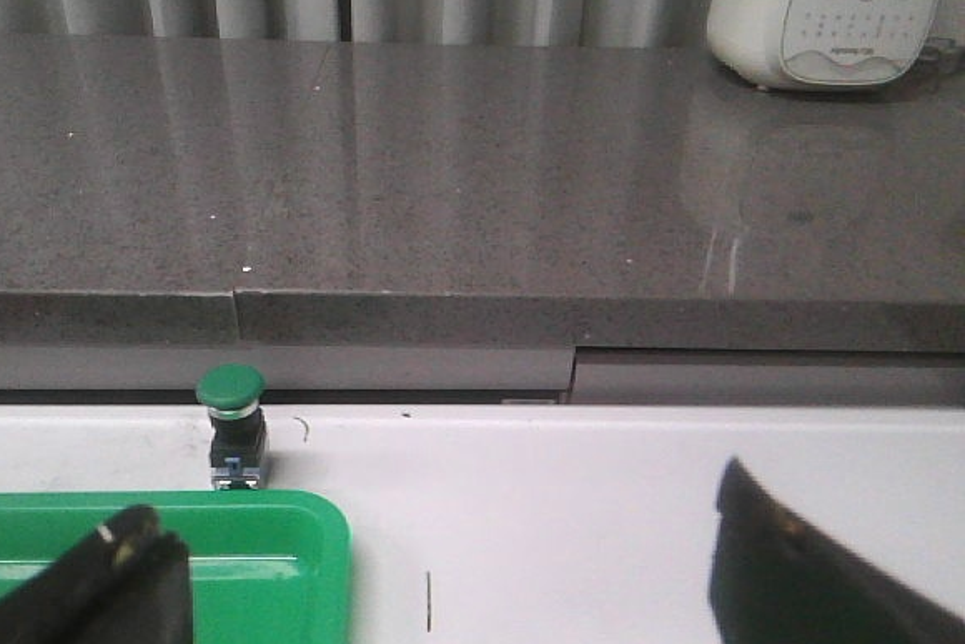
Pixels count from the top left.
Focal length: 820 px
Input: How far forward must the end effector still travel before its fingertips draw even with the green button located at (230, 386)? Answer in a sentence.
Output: The approach-axis offset between the TCP and the green button located at (230, 386) is 13.0in.
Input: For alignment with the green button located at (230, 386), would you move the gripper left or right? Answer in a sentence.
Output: To reach the green button located at (230, 386), the hand has to go left.
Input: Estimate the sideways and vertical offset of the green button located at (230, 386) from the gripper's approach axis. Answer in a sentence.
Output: The alignment correction needed for the green button located at (230, 386) in the end effector's frame is 4.7in to the left and 4.8in down.
